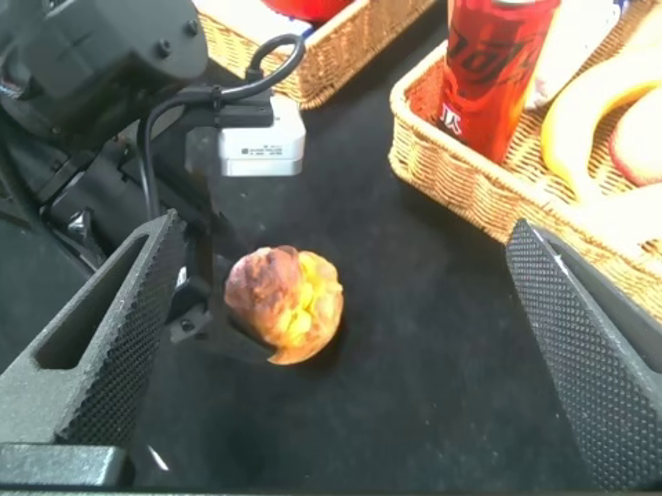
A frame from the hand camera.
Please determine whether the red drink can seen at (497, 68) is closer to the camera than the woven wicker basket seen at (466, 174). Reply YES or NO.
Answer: YES.
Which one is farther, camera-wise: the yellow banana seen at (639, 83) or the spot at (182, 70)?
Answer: The yellow banana seen at (639, 83).
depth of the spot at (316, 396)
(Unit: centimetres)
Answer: 29.3cm.
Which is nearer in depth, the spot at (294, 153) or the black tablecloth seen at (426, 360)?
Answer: The spot at (294, 153).
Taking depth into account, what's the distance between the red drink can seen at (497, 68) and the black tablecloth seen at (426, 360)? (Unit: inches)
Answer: 7.2in.
